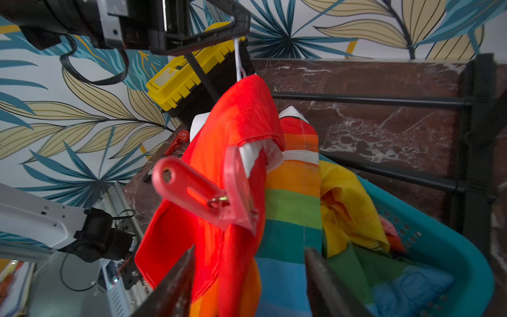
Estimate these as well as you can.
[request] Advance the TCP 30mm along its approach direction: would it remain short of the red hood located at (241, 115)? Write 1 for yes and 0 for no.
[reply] 1
